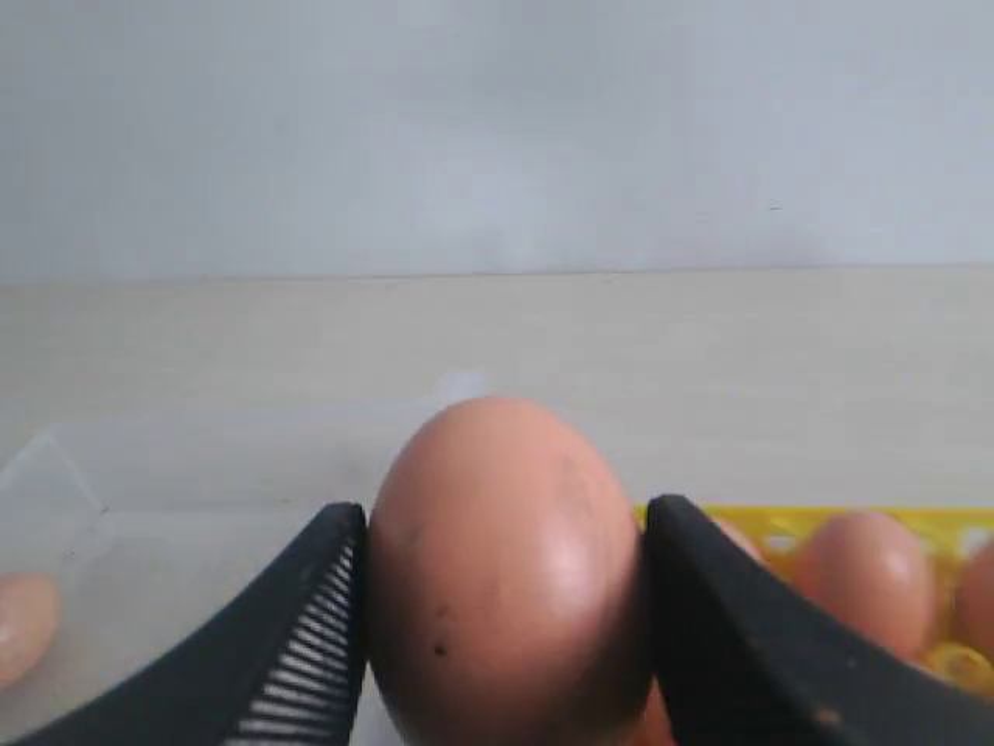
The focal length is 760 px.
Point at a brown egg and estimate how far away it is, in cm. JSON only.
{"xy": [508, 614], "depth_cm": 9.1}
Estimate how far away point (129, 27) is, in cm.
50.7
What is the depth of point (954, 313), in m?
0.433
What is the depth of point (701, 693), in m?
0.093
